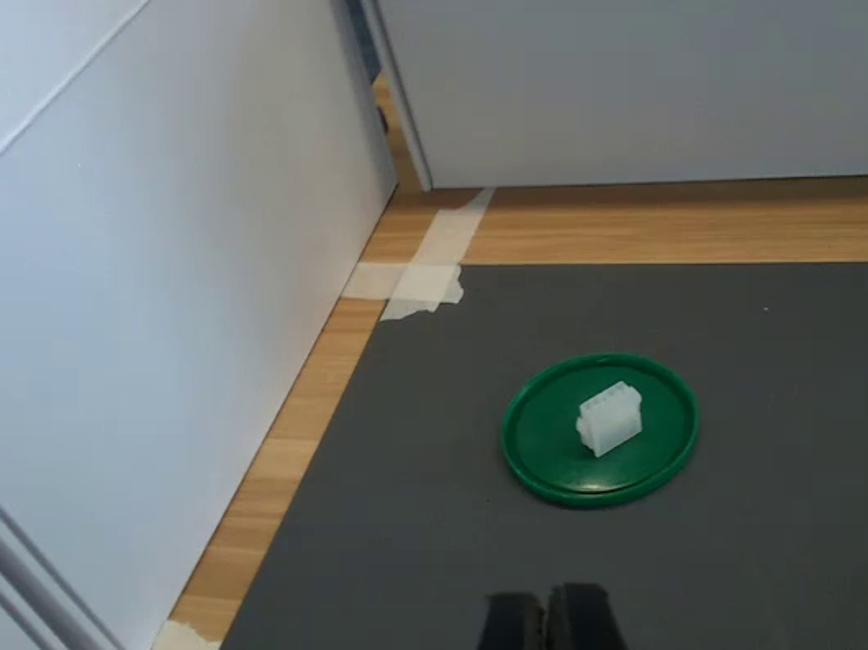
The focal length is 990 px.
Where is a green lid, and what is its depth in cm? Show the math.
Position in the image: (539, 452)
Edge pixels: (501, 431), (698, 431)
Apparent size = 698 - 501 = 197 px
Actual size ≈ 8.6 cm
Distance from the camera = focal length * actual size / apparent size = 990 * 8.6 / 197 = 43.2 cm
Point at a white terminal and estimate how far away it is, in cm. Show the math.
Position in the image: (610, 418)
Edge pixels: (580, 436), (641, 400)
Apparent size = sqrt((641 - 580)^2 + (436 - 400)^2) = 71 px
Actual size ≈ 3.1 cm
Distance from the camera = focal length * actual size / apparent size = 990 * 3.1 / 71 = 43.2 cm
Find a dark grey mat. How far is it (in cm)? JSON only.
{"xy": [826, 541], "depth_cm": 38.4}
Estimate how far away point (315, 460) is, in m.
0.47
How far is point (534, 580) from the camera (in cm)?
39.7
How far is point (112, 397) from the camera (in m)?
0.39
